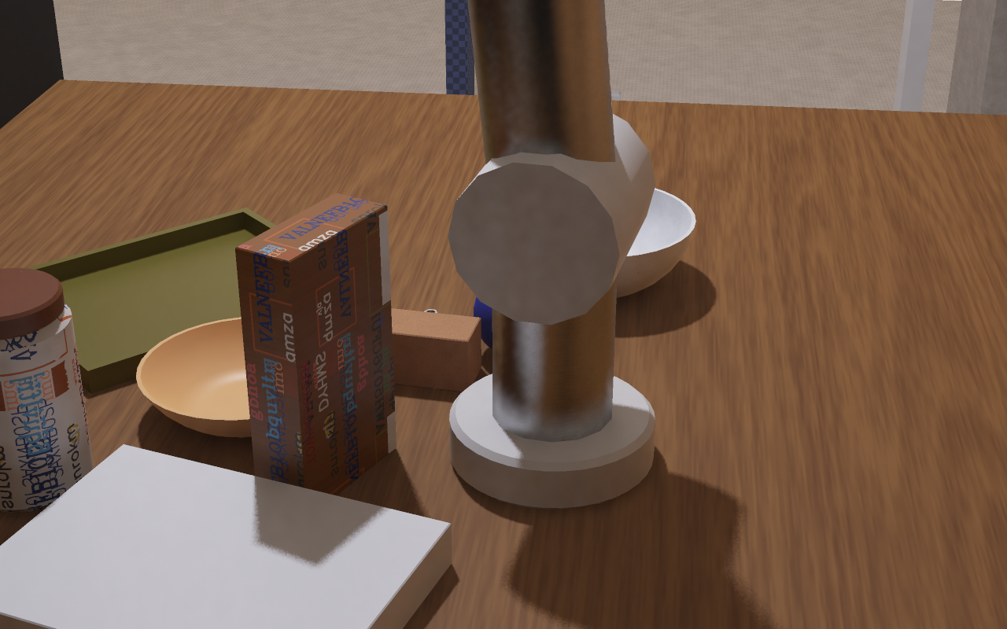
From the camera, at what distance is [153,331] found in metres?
1.16

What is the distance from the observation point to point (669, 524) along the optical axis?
0.93 metres

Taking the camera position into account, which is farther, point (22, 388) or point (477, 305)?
point (477, 305)

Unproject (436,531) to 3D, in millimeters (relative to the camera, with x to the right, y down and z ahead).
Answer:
(-39, 125, 876)

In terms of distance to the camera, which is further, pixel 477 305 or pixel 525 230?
pixel 477 305

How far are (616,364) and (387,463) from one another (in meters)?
0.21

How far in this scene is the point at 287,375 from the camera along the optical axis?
0.90 meters

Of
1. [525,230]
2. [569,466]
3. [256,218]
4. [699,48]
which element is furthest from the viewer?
[699,48]

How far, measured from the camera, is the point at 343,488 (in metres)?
0.97

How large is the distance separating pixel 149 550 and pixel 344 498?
118mm

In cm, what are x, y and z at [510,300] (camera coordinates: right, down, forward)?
(0.4, -0.8, 89.7)

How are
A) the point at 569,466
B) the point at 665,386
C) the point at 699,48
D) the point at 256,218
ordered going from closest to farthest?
1. the point at 569,466
2. the point at 665,386
3. the point at 256,218
4. the point at 699,48

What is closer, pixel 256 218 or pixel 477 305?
pixel 477 305

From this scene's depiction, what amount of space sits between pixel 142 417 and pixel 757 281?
20.00 inches

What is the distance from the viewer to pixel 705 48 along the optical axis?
4.84 meters

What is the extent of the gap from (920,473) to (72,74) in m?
4.03

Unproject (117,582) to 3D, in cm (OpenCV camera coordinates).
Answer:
(-21.2, 14.7, 83.3)

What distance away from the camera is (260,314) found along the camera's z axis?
887mm

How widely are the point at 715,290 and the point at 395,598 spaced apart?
1.630 ft

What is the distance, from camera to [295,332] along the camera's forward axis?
2.886 ft

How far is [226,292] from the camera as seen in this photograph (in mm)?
1217

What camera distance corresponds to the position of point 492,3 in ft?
2.76

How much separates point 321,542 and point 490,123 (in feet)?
0.85
